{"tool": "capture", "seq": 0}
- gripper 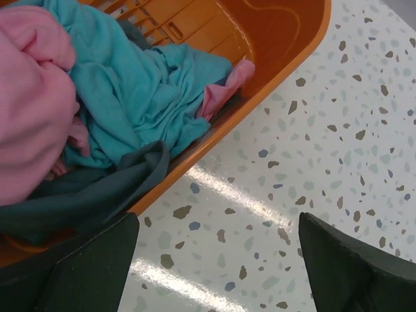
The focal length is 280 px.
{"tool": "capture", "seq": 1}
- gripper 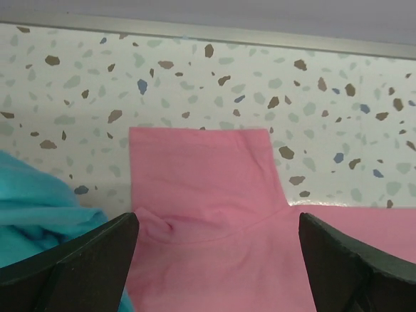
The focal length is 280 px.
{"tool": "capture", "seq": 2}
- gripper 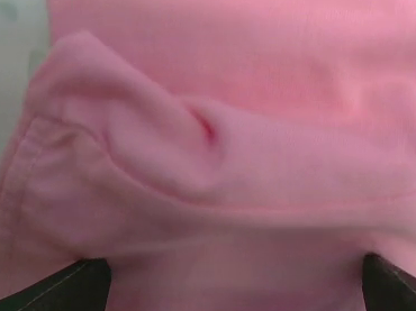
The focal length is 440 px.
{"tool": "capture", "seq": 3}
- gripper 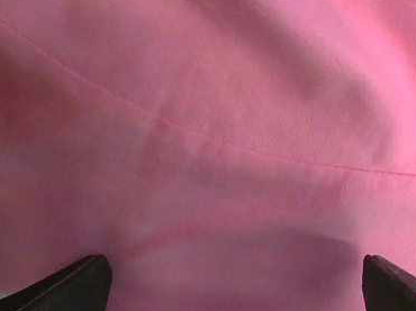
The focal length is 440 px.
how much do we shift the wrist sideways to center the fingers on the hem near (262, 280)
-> right by 1.0 centimeters
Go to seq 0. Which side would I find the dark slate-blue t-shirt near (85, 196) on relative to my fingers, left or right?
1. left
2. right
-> 1.
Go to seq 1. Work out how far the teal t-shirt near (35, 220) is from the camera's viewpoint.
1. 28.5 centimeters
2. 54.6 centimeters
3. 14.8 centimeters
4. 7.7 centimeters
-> 3.
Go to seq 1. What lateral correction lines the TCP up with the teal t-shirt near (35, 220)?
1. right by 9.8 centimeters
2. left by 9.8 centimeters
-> 2.
